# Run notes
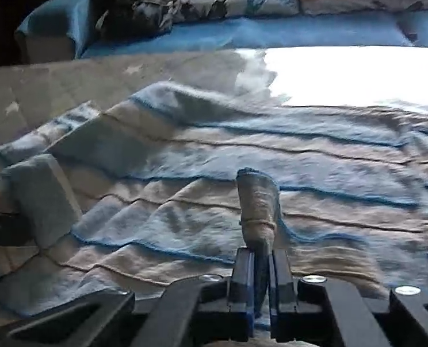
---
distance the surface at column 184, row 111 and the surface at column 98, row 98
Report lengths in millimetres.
approx. 134mm

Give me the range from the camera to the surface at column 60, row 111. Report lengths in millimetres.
approx. 430mm

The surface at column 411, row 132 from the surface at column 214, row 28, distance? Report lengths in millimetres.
approx. 1287mm

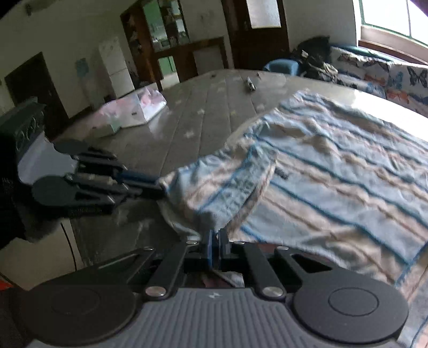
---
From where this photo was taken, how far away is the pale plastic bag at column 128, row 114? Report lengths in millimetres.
approx. 432mm

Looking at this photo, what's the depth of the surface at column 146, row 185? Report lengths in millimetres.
approx. 222mm

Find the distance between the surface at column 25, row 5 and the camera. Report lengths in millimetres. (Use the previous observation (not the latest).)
approx. 2437mm

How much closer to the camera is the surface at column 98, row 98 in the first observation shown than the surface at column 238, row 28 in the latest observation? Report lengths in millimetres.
1670mm

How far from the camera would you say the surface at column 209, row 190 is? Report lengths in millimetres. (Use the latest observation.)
approx. 212mm

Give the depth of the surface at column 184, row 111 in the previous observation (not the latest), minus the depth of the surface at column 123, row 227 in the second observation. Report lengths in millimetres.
130mm

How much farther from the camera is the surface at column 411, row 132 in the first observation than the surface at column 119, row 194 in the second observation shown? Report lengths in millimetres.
113mm

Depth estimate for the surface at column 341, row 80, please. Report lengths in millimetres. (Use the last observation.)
approx. 1225mm

